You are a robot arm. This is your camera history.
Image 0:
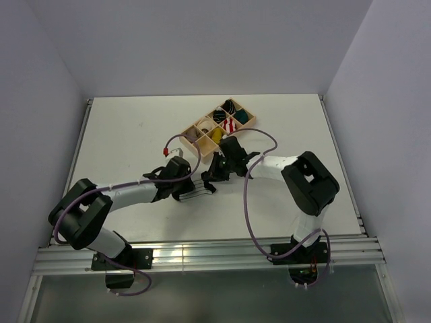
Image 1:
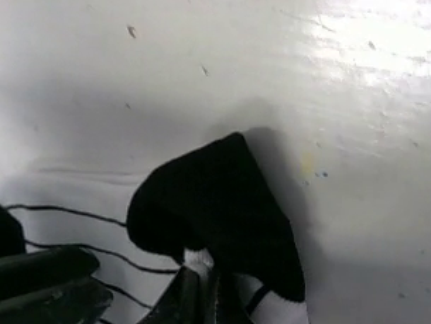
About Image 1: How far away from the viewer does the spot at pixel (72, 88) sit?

The depth is 174mm.

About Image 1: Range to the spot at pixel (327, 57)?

Around 107mm.

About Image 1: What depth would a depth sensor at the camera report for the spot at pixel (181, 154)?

The spot at pixel (181, 154) sits about 151mm away.

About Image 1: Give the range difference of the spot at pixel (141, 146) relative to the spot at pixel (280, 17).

The spot at pixel (141, 146) is farther by 51mm.

